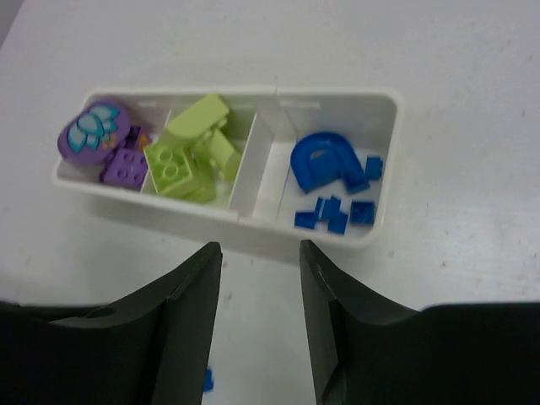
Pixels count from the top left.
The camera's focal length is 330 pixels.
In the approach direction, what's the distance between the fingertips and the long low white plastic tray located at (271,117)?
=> Estimated 0.136 m.
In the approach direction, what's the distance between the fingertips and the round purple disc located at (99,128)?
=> Estimated 0.154 m.
